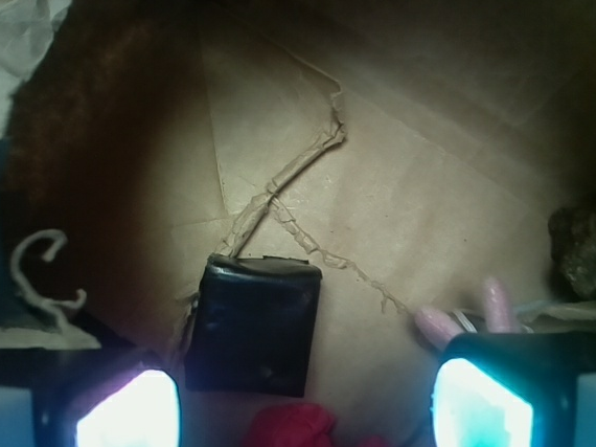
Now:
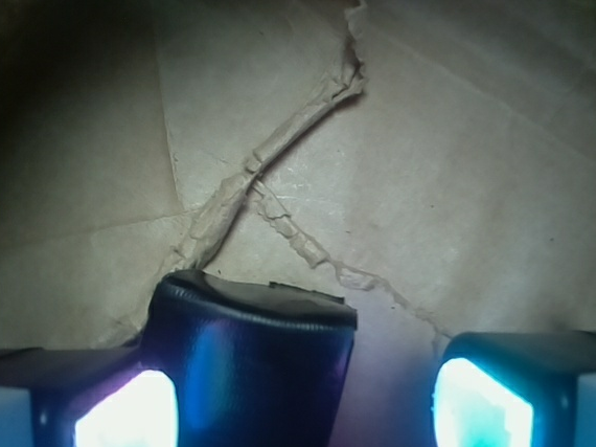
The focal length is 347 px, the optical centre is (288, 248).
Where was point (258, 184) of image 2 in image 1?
[275, 200]
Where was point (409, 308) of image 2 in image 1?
[367, 280]
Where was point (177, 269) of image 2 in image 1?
[223, 252]
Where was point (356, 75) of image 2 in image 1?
[339, 130]
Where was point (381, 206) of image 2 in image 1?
[352, 216]
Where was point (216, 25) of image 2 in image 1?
[249, 91]
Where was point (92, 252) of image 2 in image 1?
[172, 241]
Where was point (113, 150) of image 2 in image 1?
[183, 175]
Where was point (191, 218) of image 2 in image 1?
[233, 220]
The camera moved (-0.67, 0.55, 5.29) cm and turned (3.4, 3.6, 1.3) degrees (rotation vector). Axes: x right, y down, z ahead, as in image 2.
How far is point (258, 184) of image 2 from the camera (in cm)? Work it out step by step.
Match in image 1: (275, 200)
Lens distortion: small
With the camera's turn undone = (275, 200) rotated by (-3.4, -3.6, -1.3) degrees = (252, 221)
Parallax in y = 221 - 184 = 37 px
Pixels from centre = 221 - 248 = -27 px
Depth = (focal length × move down - pixels from centre × move ahead) / parallax = (347 × 0.55 - (-27) × 5.29) / 37 = (190.85 - (-142.83)) / 37 = 333.68 / 37 = 9.0 cm
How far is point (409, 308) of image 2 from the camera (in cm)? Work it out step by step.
Match in image 1: (367, 280)
Lens distortion: small
With the camera's turn undone = (367, 280) rotated by (-3.4, -3.6, -1.3) degrees = (346, 299)
Parallax in x = 346 - 409 = -63 px
Pixels from centre = 346 - 288 = 58 px
Depth = (focal length × move right - pixels from centre × move ahead) / parallax = (347 × (-0.67) - 58 × 5.29) / (-63) = (-232.49 - 306.82) / (-63) = -539.31 / (-63) = 8.6 cm
